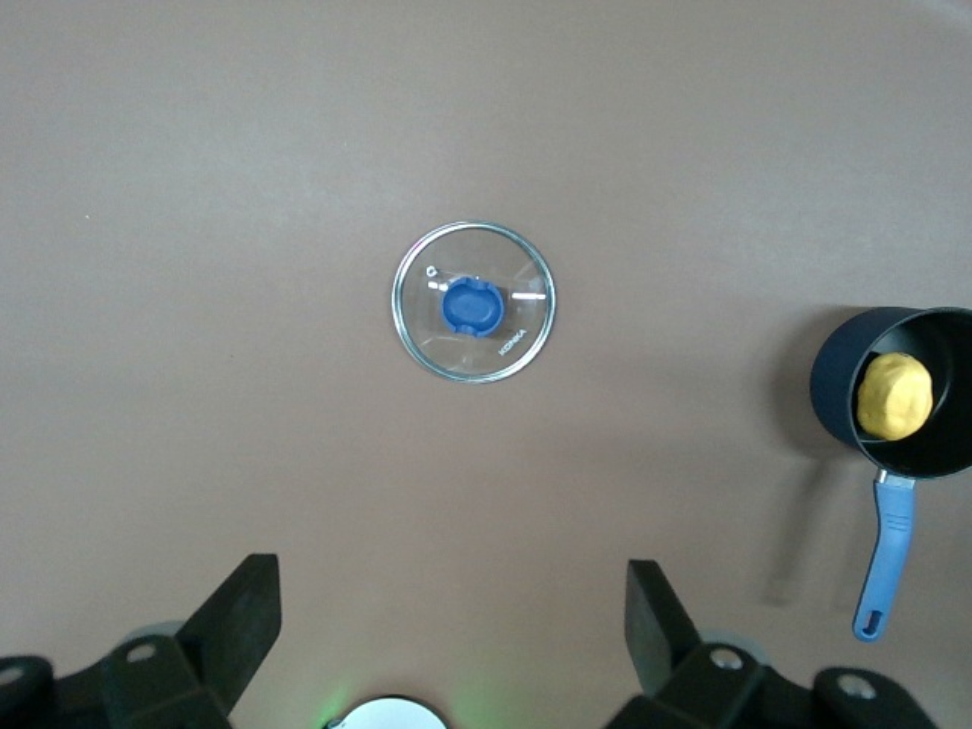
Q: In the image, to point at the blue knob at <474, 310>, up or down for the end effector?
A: Up.
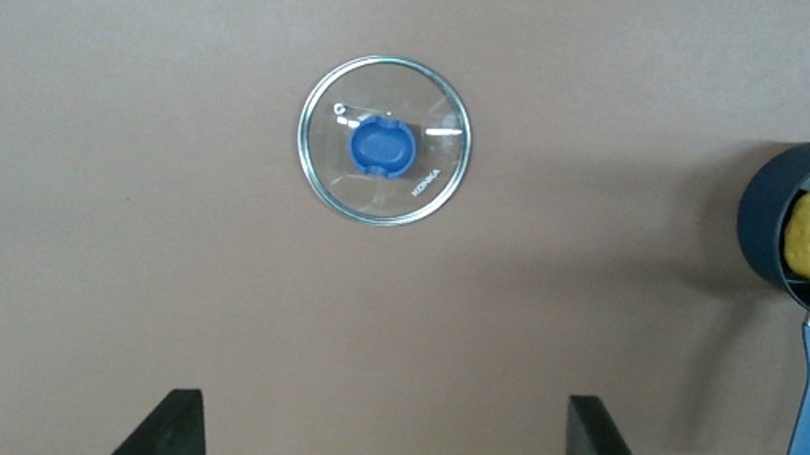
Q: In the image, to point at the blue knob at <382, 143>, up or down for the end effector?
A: Up.
